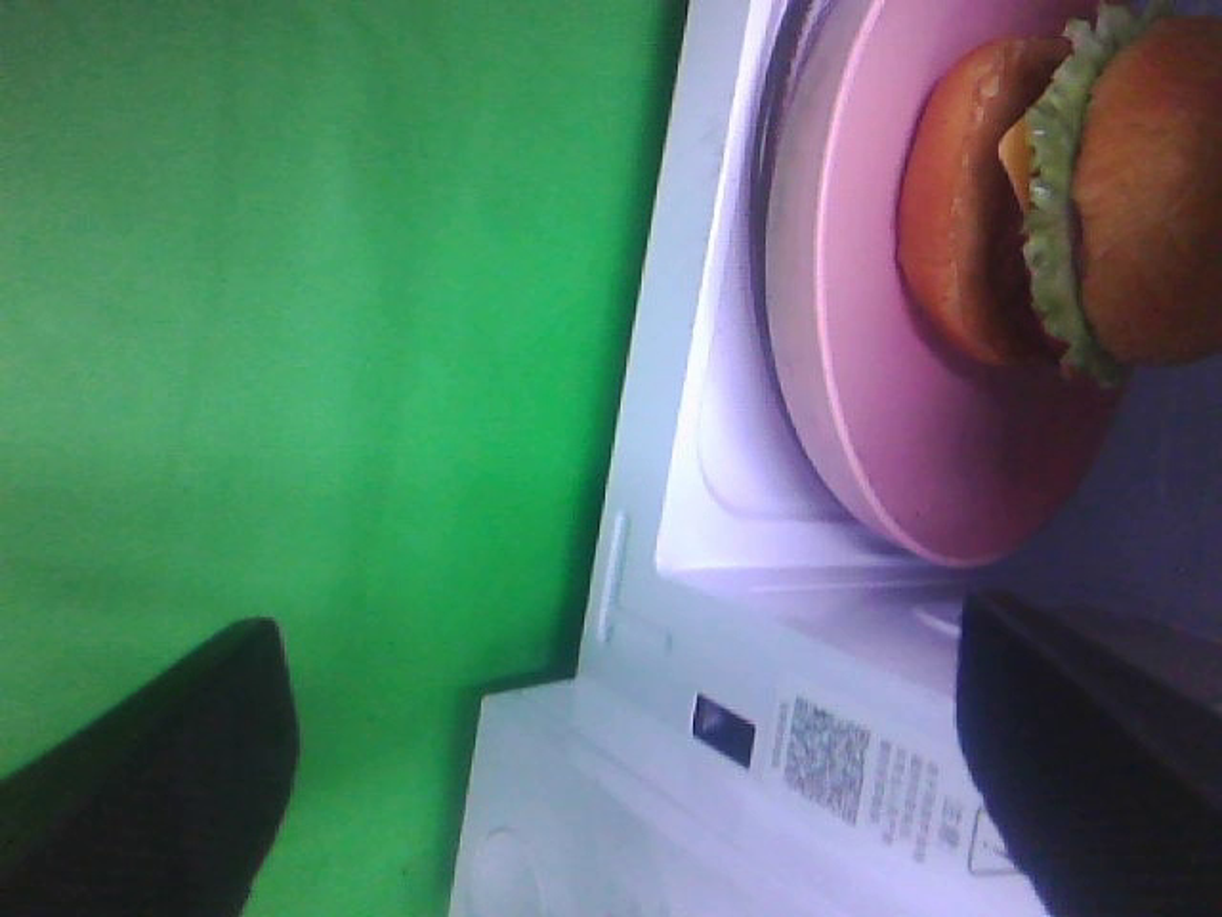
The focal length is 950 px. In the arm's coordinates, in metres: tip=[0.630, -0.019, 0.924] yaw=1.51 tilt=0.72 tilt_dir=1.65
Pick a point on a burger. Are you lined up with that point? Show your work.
Burger: at (1070, 191)
Where the gripper would land if it went straight down: (178, 420)
Gap right in the image ~ 0.192 m
Gap up in the image ~ 0.055 m
Image right, in the arm's axes = (cos(yaw), sin(yaw)) = (cos(1.51), sin(1.51)) = (0.061, 0.998)
Image up, in the arm's axes = (-sin(yaw), cos(yaw)) = (-0.998, 0.061)
Move = gap right * image right + gap up * image up = 0.192 * (0.061, 0.998) + 0.055 * (-0.998, 0.061) = (-0.043, 0.195) m
Target = tip + move = (0.630, -0.019) + (-0.043, 0.195) = (0.587, 0.176) m
Distance to move = sqrt((-0.043)**2 + 0.195**2) = 0.200 m
Lined up (within 0.02 m)? 0.200 >= 0.02, so no
